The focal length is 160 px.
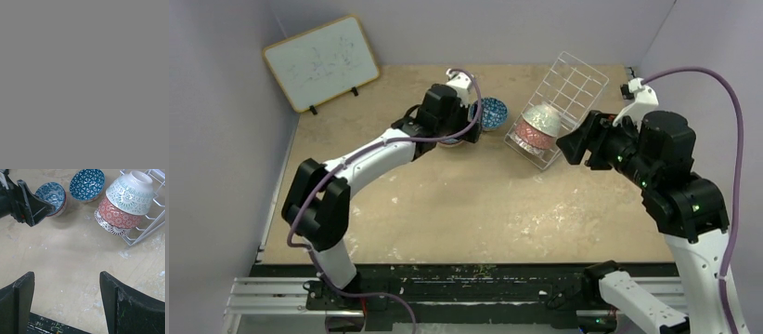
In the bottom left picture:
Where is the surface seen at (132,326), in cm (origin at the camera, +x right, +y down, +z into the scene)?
(2.4, 3.6, 7.8)

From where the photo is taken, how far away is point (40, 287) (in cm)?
54.3

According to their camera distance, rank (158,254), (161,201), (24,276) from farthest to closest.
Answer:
(161,201), (158,254), (24,276)

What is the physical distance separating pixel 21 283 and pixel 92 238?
1.422 feet

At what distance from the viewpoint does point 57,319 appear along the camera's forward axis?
1.634 ft

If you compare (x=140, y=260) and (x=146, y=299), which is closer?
(x=146, y=299)

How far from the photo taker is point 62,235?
1.851ft

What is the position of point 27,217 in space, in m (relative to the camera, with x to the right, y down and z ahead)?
(-0.123, -0.076, 0.352)

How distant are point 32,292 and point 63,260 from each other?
0.407 meters

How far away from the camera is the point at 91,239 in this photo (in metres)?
0.528

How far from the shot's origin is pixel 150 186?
0.361 metres

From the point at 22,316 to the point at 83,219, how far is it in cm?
47.6

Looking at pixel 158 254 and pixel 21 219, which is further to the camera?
pixel 158 254

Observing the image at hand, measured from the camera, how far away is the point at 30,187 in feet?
2.199

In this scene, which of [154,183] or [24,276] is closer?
[24,276]

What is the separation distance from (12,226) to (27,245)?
4.85 inches

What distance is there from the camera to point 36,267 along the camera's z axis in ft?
1.861

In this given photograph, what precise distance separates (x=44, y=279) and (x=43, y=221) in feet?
0.714

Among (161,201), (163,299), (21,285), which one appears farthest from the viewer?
(161,201)

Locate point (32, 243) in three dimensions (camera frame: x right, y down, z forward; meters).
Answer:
(-0.188, -0.030, 0.597)

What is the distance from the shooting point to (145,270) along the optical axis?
0.456 metres

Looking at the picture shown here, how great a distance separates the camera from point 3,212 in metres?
0.334

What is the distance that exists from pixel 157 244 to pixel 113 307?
40.5cm
